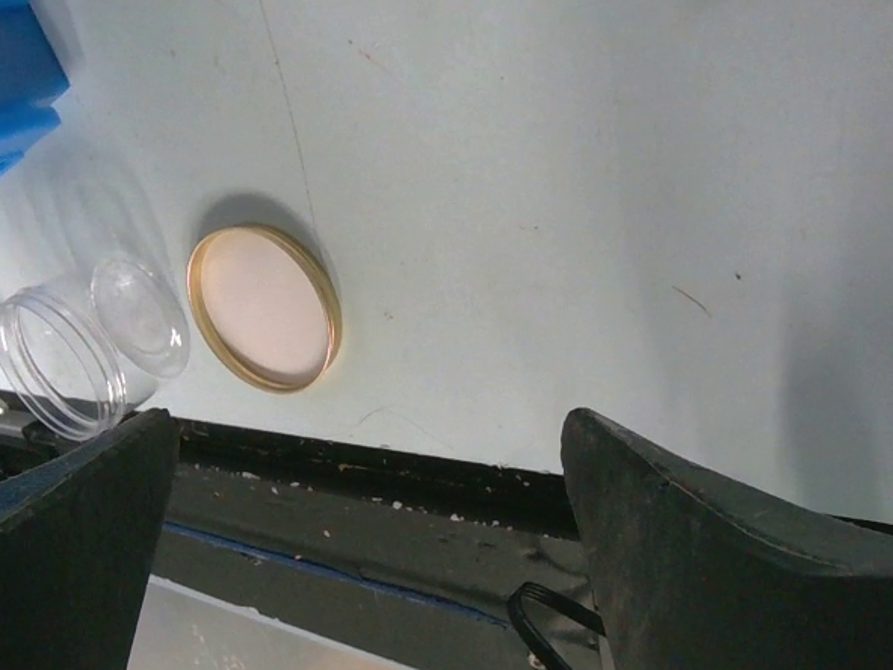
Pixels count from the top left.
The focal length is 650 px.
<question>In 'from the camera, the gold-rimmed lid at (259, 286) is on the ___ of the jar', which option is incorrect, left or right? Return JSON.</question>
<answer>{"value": "left"}</answer>
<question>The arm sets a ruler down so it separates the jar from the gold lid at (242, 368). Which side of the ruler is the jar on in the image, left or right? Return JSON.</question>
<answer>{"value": "left"}</answer>
